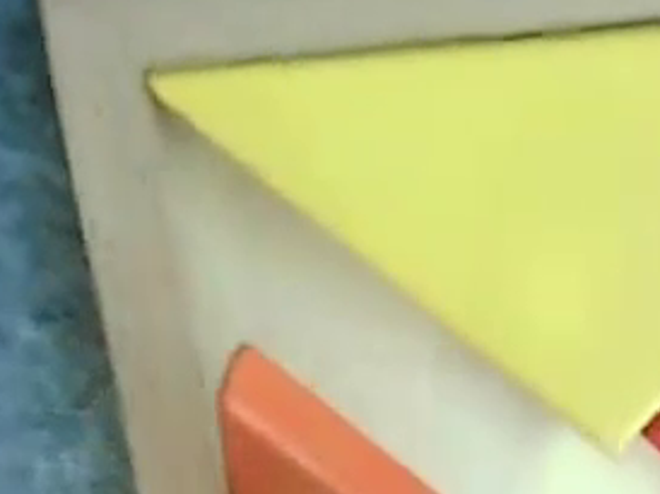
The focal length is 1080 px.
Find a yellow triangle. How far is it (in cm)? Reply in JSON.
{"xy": [591, 218], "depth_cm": 11.8}
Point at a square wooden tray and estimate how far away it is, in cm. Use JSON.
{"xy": [99, 249], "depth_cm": 11.8}
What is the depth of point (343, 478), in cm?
10.7
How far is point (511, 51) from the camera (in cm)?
11.2
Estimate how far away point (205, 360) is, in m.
0.128
